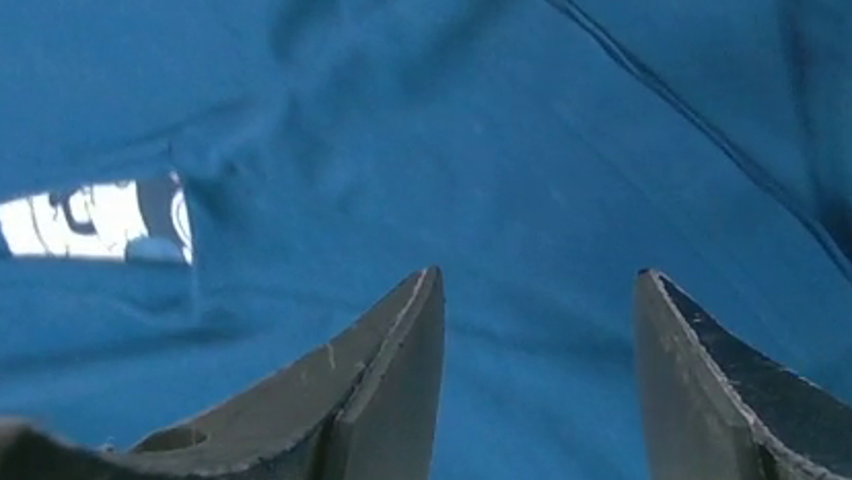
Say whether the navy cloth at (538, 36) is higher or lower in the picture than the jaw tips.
higher
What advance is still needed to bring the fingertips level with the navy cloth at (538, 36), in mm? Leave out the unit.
89
